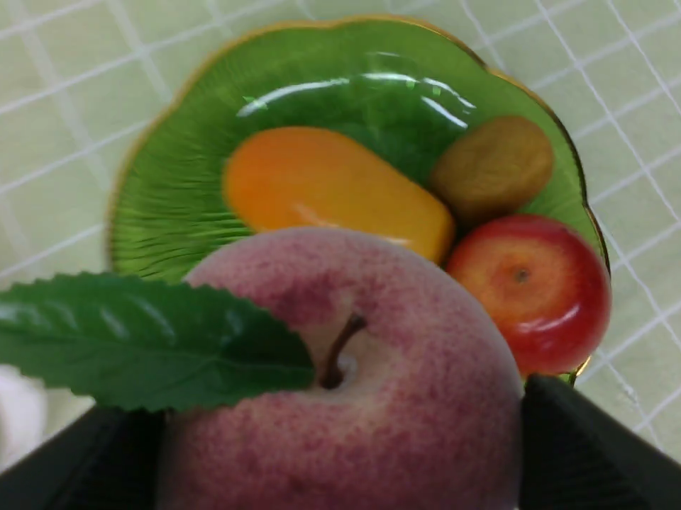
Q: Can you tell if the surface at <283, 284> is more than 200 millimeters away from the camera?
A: No.
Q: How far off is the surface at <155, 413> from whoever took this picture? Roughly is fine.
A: 108 millimeters.
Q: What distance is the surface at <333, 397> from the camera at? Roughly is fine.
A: 90 millimeters.
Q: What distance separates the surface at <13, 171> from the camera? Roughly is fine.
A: 319 millimeters.
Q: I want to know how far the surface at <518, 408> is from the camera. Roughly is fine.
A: 109 millimeters.
